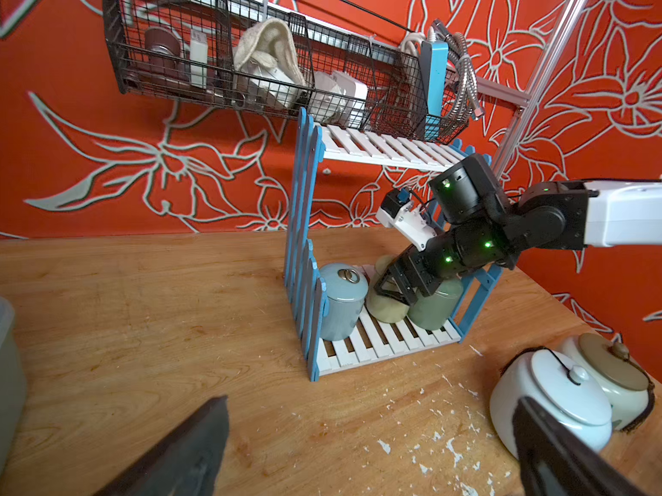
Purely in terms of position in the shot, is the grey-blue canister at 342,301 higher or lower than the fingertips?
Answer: Higher
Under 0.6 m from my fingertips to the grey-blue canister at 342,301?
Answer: Yes
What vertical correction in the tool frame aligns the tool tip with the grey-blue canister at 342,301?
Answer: Down: 0.156 m
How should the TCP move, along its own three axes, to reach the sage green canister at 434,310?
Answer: Right: 0.116 m, down: 0.226 m, forward: 0.333 m
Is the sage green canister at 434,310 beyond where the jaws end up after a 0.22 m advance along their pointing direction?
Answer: Yes
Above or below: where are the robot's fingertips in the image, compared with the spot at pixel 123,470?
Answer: Above
